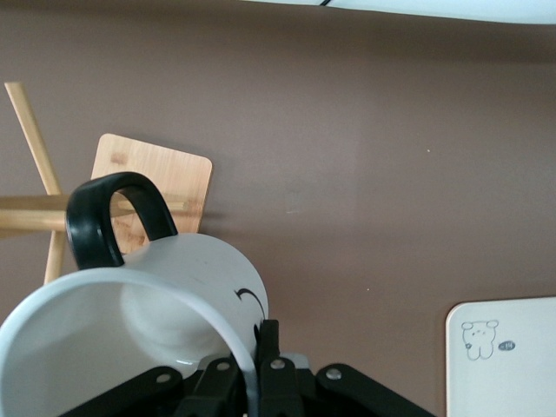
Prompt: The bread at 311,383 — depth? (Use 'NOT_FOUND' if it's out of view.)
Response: NOT_FOUND

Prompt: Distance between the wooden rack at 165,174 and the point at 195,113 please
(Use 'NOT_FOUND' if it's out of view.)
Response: It comes to 4in.

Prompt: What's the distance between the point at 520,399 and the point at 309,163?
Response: Approximately 20in.

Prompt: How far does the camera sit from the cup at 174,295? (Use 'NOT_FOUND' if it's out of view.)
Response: Maybe 5in.

